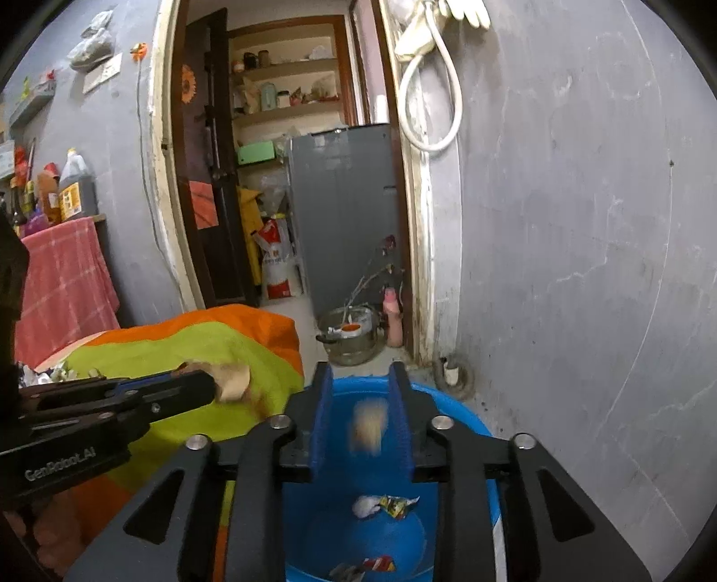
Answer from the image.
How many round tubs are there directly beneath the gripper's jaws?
There is one round tub beneath the gripper's jaws.

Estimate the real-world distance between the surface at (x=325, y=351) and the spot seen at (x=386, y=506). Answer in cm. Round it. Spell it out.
seventy-eight centimetres

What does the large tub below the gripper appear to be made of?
It appears to be made of plastic.

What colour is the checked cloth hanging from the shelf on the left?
The checked cloth is pink.

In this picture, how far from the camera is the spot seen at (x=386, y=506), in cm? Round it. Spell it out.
thirty-seven centimetres

